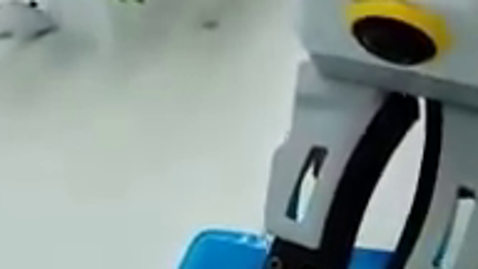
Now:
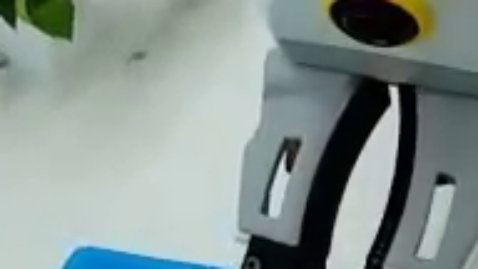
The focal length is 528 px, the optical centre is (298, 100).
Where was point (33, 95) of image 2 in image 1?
[88, 65]
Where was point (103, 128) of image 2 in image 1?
[181, 99]
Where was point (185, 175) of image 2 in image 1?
hidden
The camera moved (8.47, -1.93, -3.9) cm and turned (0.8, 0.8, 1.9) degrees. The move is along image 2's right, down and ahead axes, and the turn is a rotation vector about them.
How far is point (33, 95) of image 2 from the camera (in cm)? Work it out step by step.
Match in image 1: (88, 65)
Lens distortion: too large to triangulate
Depth by eye ~ 58.2 cm
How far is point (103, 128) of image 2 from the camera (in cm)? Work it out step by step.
Match in image 1: (181, 99)
Lens distortion: too large to triangulate
Depth by eye ~ 50.5 cm
